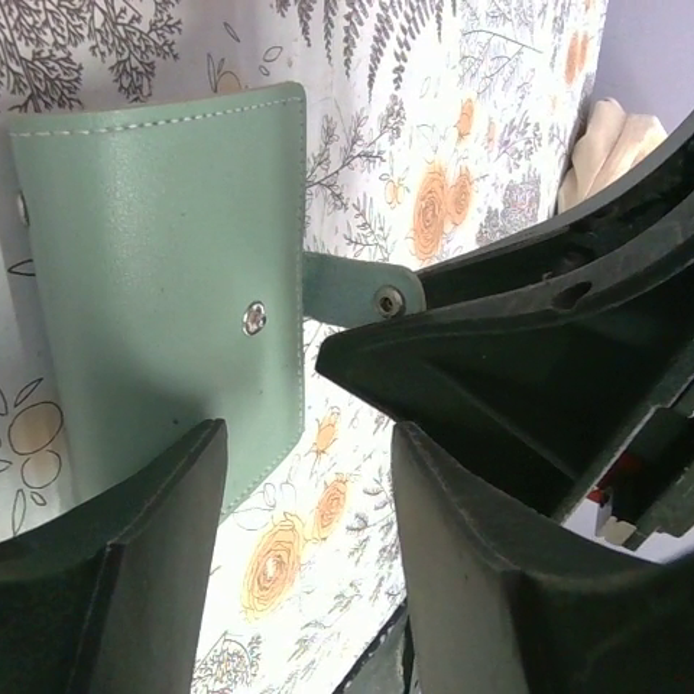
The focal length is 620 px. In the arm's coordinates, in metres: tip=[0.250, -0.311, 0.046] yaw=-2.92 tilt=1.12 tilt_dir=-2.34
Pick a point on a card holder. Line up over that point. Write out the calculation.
Card holder: pixel (166, 289)
Going straight down, the gripper lands at: (239, 412)
Offset right in the image ≈ -0.024 m
Offset up in the image ≈ 0.037 m
Image right, in the arm's axes = (cos(yaw), sin(yaw)) = (cos(-2.92), sin(-2.92)) = (-0.976, -0.220)
Image up, in the arm's axes = (-sin(yaw), cos(yaw)) = (0.220, -0.976)
Move = offset right * image right + offset up * image up = -0.024 * (-0.976, -0.220) + 0.037 * (0.220, -0.976) = (0.032, -0.031) m
Target = tip + move = (0.250, -0.311) + (0.032, -0.031) = (0.282, -0.342) m
Length of the move = sqrt(0.032^2 + (-0.031)^2) = 0.045 m
Lined up to begin with (within 0.02 m)? 0.045 >= 0.02, so no
